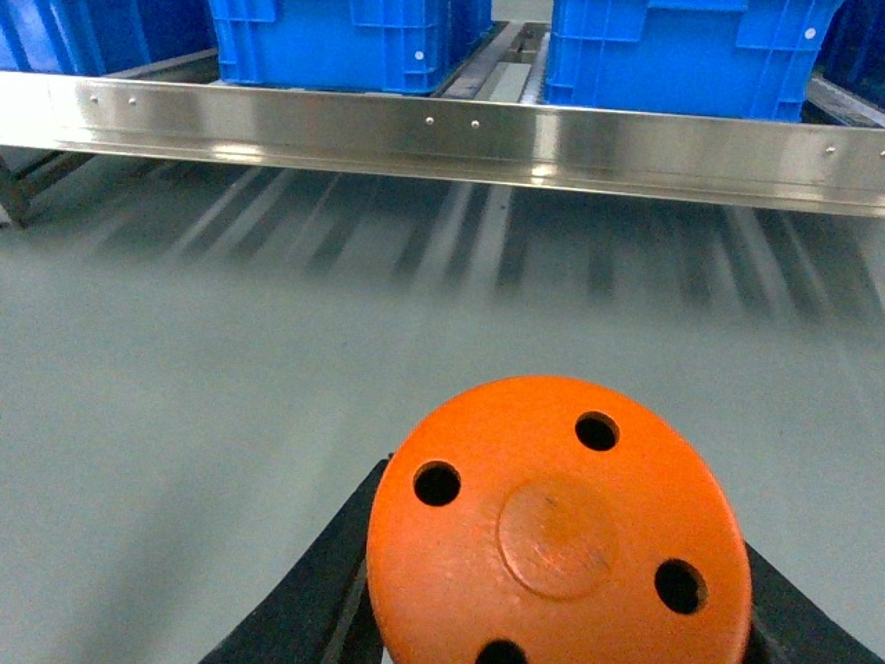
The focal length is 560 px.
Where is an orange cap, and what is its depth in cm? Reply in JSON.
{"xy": [548, 526], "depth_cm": 6.6}
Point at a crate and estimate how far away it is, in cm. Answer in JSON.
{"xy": [726, 58], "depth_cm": 63.9}
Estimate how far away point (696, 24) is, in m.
0.620
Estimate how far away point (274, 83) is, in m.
0.786
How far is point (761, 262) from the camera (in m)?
1.043
